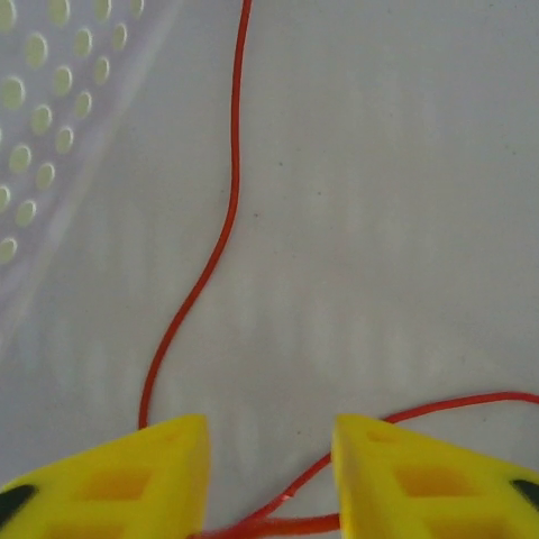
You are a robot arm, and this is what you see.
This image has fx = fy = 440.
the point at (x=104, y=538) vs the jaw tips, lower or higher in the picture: Lower.
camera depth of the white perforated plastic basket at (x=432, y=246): 17.1 cm.
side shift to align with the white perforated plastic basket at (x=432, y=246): 6.4 cm to the right.
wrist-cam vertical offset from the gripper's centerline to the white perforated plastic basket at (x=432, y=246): 0.6 cm up.
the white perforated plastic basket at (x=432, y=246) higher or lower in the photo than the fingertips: Higher.
